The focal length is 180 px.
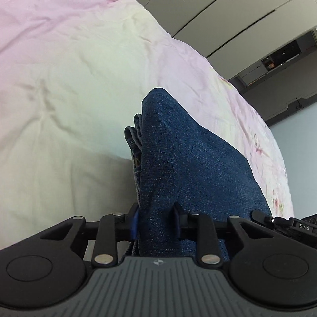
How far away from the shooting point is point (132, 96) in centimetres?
31.5

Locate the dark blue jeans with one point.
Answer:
(188, 166)

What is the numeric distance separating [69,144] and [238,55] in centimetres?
198.7

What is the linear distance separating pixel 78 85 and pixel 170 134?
0.593 feet

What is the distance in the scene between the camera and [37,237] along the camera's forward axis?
0.205 ft

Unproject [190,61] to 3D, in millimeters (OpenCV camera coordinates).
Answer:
(121, -363, 601)

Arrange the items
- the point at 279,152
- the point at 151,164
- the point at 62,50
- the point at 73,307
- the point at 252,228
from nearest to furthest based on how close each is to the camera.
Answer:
1. the point at 73,307
2. the point at 252,228
3. the point at 151,164
4. the point at 62,50
5. the point at 279,152

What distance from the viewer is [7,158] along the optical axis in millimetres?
146

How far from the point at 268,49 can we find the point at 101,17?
188.6 cm

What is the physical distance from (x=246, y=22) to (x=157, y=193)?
1.91m

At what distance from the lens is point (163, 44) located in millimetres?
480

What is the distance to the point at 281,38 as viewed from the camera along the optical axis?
4.130 ft

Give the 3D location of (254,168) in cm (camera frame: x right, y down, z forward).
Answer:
(35.9, 3.7, 61.3)

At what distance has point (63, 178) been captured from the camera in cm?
18.8

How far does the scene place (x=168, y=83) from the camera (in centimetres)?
42.0

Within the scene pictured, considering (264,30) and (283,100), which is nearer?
(264,30)

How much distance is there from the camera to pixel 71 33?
254 mm

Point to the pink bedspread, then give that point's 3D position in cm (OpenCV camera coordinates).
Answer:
(34,102), at (-15.8, -7.2, 18.6)

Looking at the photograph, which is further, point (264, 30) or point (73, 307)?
point (264, 30)
